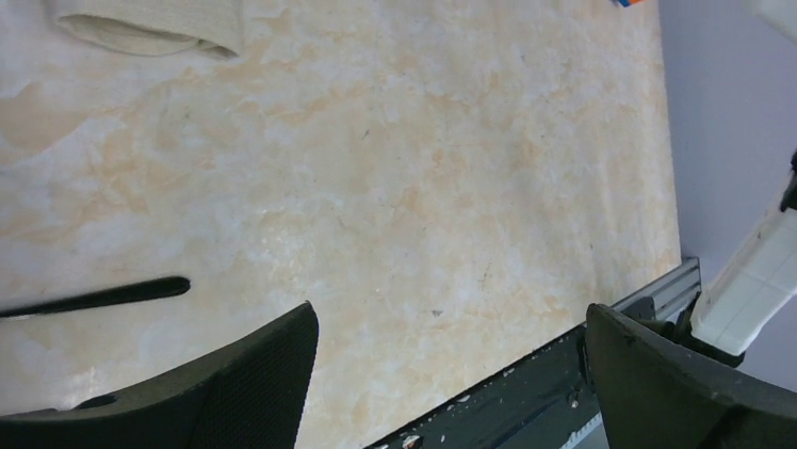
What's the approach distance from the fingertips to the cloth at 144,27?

17.3 cm

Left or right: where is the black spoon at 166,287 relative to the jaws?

left

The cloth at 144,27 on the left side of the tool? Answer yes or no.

yes

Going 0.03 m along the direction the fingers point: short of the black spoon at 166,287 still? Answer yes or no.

yes

